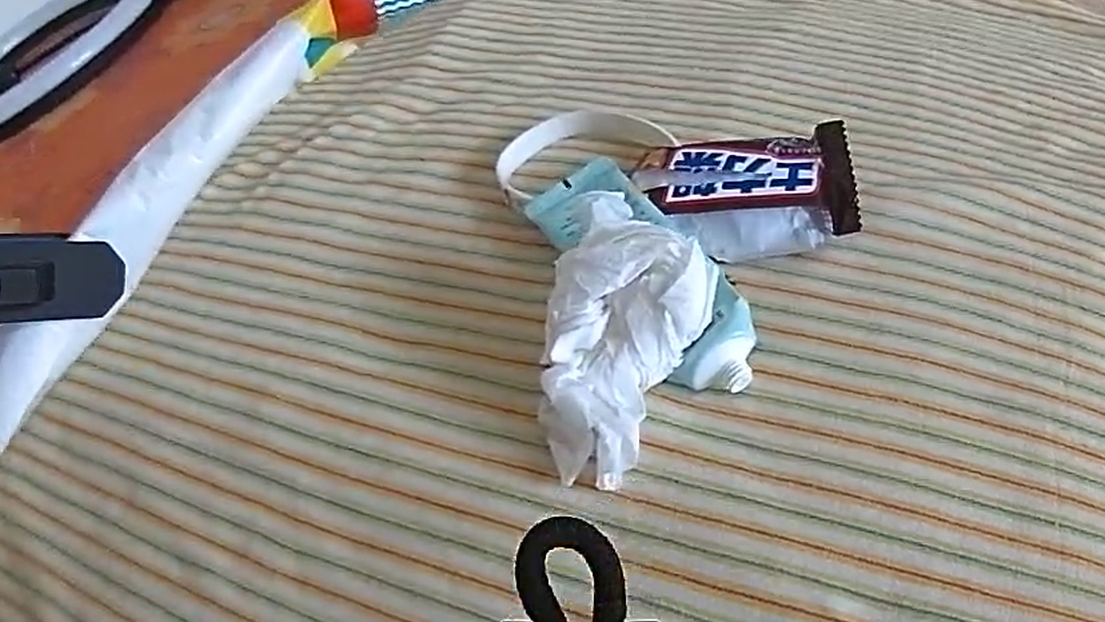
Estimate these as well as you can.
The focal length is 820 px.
| true width of the white tissue near [630, 304] | 4 cm. |
